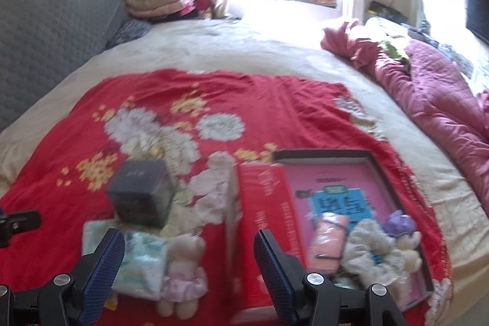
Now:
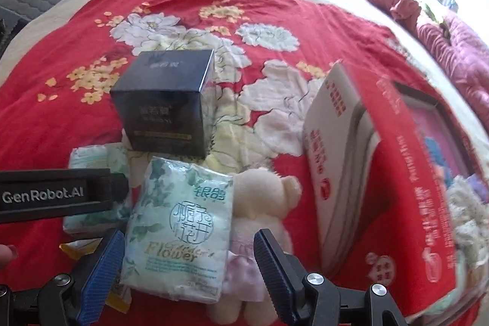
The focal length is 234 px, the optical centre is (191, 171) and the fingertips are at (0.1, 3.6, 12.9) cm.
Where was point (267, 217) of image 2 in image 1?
[186, 260]
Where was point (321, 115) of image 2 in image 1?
[228, 198]
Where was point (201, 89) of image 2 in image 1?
[154, 192]
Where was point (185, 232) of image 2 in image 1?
[140, 265]
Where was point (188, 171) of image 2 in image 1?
[143, 237]
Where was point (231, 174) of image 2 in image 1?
[169, 238]
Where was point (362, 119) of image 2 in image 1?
[236, 204]
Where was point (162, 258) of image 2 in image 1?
[130, 276]
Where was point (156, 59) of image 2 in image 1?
[131, 169]
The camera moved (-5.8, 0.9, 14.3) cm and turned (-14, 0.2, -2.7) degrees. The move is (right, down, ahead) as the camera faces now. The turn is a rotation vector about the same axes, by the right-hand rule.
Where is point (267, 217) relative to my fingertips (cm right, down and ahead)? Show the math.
Match in image 1: (186, 260)
Lens distortion: small
Corrected for the turn = (186, 260) rotated by (14, -0.2, 2.7) degrees = (183, 199)
Disparity in x = 183 − 267 = -84 px
Pixels from centre = 183 − 191 = -8 px
Depth = (focal length × move right − pixels from centre × move ahead) / disparity = (234 × (-5.8) − (-8) × 14.3) / (-84) = (-1357.2 − (-114.4)) / (-84) = -1242.8 / (-84) = 14.8 cm
Right of the camera ≈ 5.1 cm
Down from the camera ≈ 3.1 cm
Offset = (right, down, depth) − fingertips = (5.1, 3.1, 14.8) − (0.1, 3.6, 12.9) = (5.0, -0.5, 1.9) cm
Between the fingers? no
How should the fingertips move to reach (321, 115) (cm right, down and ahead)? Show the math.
Match in image 1: (228, 198)
Lens distortion: too large to triangulate
Depth by eye ≈ 16.3 cm
Right of the camera ≈ 10.5 cm
Down from the camera ≈ -4.5 cm
Offset = (right, down, depth) − fingertips = (10.5, -4.5, 16.3) − (0.1, 3.6, 12.9) = (10.4, -8.1, 3.4) cm
Between the fingers? no
